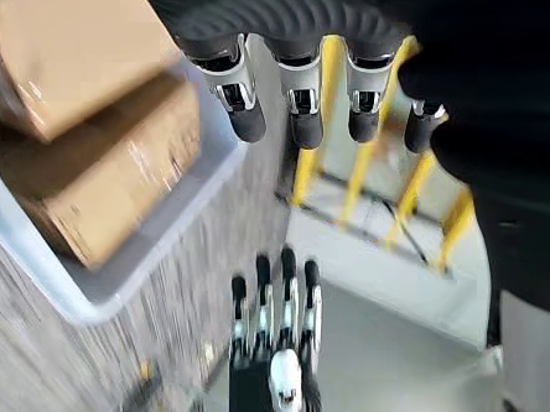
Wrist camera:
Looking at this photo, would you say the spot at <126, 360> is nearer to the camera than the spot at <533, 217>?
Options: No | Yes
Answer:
No
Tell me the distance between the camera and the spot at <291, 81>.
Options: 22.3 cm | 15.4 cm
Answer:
15.4 cm
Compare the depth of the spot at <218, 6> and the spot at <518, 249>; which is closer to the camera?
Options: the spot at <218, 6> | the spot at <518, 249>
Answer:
the spot at <518, 249>
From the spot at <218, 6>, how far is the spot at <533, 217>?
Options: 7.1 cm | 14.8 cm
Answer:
7.1 cm
